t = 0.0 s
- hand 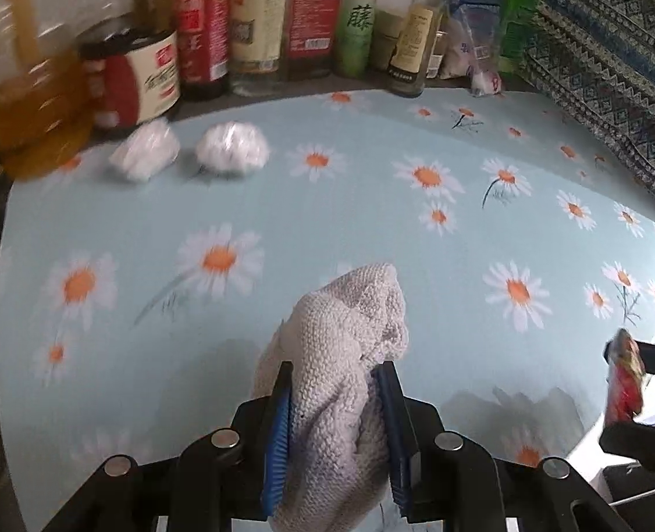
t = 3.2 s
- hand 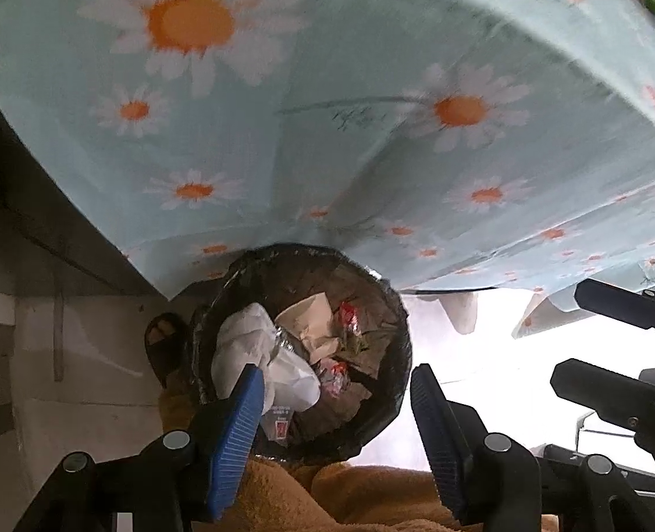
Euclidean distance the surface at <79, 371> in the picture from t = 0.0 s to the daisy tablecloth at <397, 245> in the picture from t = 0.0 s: 235 millimeters
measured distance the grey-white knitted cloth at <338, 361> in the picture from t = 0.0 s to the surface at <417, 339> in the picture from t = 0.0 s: 129 millimeters
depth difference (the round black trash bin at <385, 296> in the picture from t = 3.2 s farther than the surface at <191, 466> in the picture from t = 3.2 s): 345 millimeters
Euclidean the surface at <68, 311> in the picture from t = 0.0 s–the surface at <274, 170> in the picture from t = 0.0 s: 196 millimeters
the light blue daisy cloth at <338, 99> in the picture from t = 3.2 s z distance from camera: 125 millimeters
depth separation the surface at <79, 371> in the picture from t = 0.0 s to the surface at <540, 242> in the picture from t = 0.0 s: 122 millimeters
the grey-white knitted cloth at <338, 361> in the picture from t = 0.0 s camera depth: 104 millimeters
